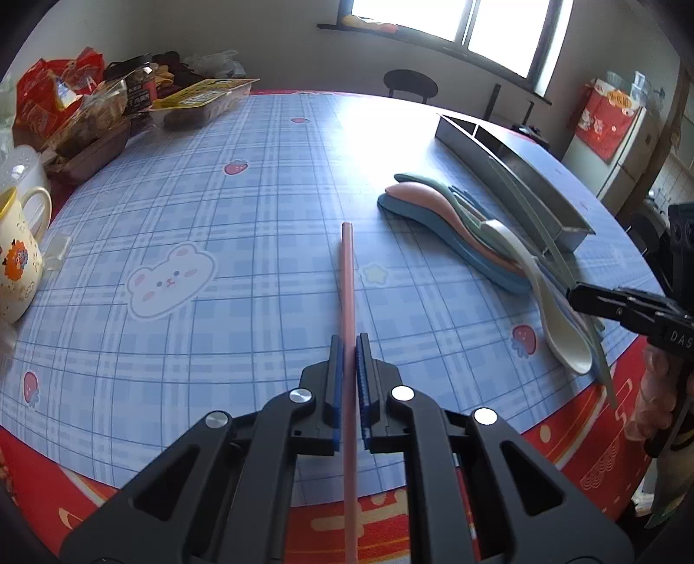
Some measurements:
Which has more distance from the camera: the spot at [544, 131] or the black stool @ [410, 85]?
The spot at [544, 131] is more distant.
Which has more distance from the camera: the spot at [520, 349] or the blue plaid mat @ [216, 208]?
The blue plaid mat @ [216, 208] is more distant.
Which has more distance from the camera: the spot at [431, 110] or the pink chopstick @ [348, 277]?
The spot at [431, 110] is more distant.
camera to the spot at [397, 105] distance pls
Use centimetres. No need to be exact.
Approximately 48 cm.
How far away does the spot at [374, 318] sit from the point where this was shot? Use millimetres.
Approximately 151 mm.
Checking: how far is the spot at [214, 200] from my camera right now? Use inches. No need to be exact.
Looks like 8 in.
